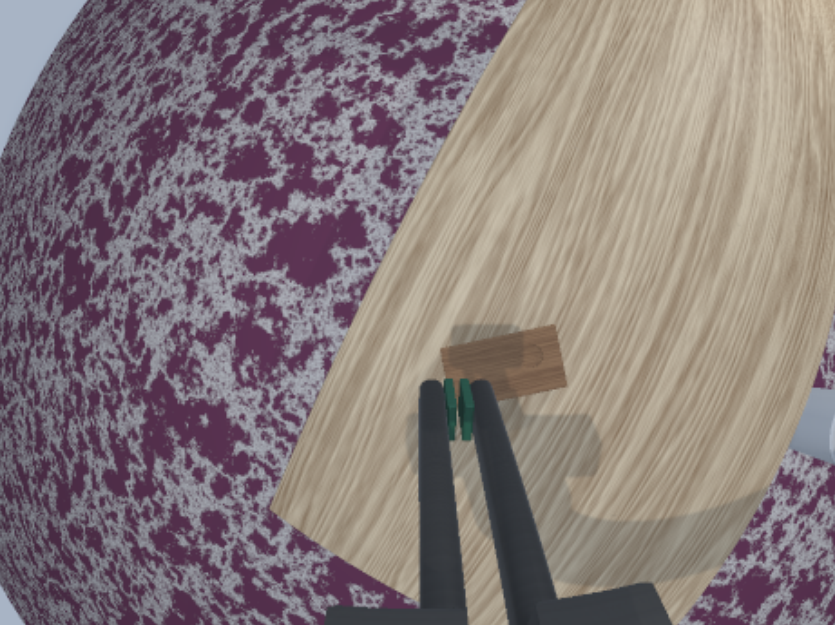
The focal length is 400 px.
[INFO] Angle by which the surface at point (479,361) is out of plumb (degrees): 90
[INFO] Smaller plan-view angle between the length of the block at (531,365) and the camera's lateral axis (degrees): 11
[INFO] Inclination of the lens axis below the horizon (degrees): 76
